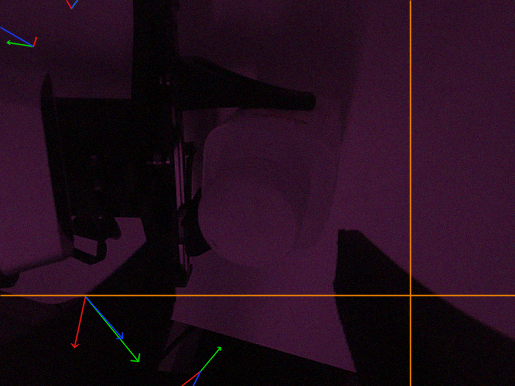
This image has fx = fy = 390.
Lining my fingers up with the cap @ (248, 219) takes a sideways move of 2 millimetres to the left.
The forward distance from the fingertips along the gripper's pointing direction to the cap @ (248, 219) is 32 millimetres.
